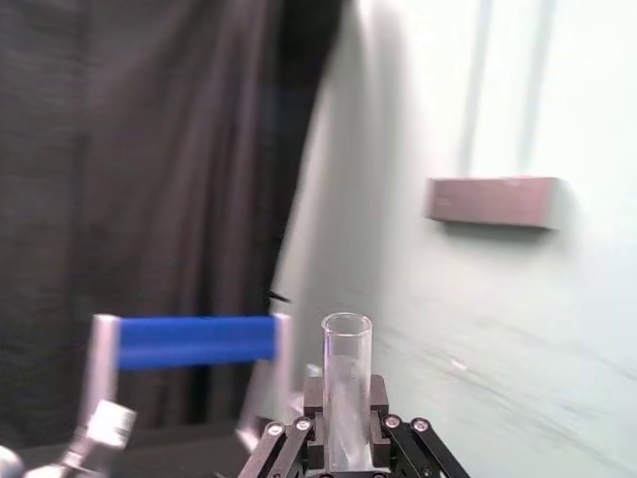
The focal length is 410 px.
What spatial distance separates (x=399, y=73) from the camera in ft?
3.842

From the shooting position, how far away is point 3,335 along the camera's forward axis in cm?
100.7

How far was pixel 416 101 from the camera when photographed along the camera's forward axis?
109.2 centimetres

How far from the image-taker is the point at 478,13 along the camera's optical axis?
923 millimetres

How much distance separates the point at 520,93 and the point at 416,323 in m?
0.551

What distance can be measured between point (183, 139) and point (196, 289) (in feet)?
1.372

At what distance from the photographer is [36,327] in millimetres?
1037

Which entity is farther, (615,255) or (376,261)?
(376,261)

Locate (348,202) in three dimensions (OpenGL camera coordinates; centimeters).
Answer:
(9.8, 11.8, -133.7)

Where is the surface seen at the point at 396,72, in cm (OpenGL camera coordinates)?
(22.7, 48.2, -118.2)

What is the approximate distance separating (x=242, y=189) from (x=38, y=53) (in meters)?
0.593

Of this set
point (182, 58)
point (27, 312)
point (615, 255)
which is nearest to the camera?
point (615, 255)

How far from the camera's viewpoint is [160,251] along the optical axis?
1123mm

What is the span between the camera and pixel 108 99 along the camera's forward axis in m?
1.069

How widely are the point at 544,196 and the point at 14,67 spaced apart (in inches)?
47.90

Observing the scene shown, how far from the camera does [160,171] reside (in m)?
1.129

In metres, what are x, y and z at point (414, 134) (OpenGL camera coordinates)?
(0.255, 0.277, -1.083)

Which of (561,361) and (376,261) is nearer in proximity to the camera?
(561,361)

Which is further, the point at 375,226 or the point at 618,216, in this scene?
the point at 375,226

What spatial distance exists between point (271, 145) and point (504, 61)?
0.607 meters

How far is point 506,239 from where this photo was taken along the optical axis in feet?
2.594

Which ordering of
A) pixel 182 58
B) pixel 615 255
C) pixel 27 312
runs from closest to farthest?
pixel 615 255, pixel 27 312, pixel 182 58

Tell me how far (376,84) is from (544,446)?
1.032 meters
